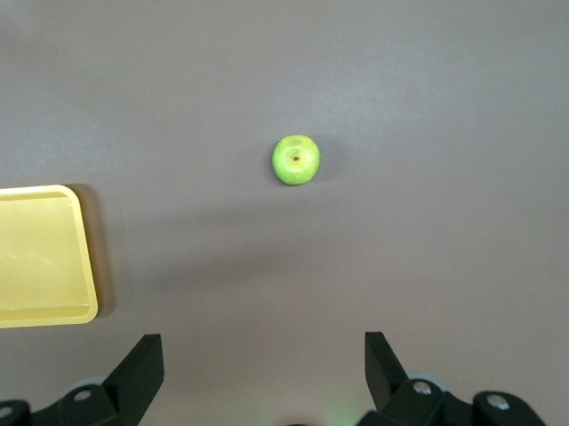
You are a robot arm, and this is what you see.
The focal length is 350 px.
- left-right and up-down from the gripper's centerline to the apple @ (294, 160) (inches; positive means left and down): (-1, -4)
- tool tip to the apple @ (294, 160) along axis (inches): 15
